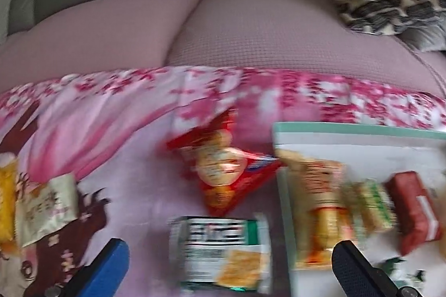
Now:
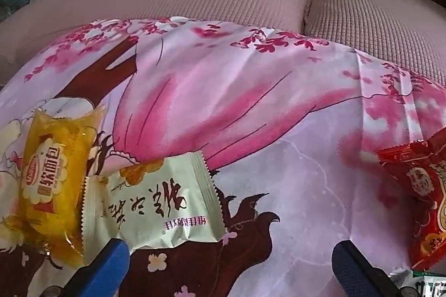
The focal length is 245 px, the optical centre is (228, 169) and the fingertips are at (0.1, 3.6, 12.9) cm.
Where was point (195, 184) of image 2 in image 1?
[66, 189]
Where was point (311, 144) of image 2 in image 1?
[135, 151]
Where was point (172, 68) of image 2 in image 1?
[58, 120]
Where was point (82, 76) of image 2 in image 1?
[7, 137]
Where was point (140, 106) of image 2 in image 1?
[40, 151]
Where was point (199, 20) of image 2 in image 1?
[81, 75]
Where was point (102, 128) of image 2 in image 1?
[21, 170]
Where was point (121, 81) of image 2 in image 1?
[30, 136]
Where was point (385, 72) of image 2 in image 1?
[213, 78]
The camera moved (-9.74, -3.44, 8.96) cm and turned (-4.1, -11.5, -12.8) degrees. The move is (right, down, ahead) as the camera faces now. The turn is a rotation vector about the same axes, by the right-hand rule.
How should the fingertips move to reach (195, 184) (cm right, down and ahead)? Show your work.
Match in image 1: (66, 189)
Lens distortion: too large to triangulate
Depth ≈ 13.8 cm
Right of the camera = (x - centre x) × depth / focal length = (195 - 228) × 13.8 / 245 = -1.9 cm
Down from the camera = (y - centre y) × depth / focal length = (184 - 169) × 13.8 / 245 = 0.8 cm
Offset = (right, down, depth) - fingertips = (-1.9, 0.8, 13.8) - (0.1, 3.6, 12.9) = (-2.0, -2.8, 0.9) cm
If I closed now, would that point be between the fingertips? no
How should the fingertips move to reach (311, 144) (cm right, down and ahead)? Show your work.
Match in image 1: (135, 151)
Lens distortion: too large to triangulate
Depth ≈ 16.2 cm
Right of the camera ≈ 5.7 cm
Down from the camera ≈ -1.7 cm
Offset = (right, down, depth) - fingertips = (5.7, -1.7, 16.2) - (0.1, 3.6, 12.9) = (5.6, -5.3, 3.3) cm
If I closed now, would that point be between the fingertips? no
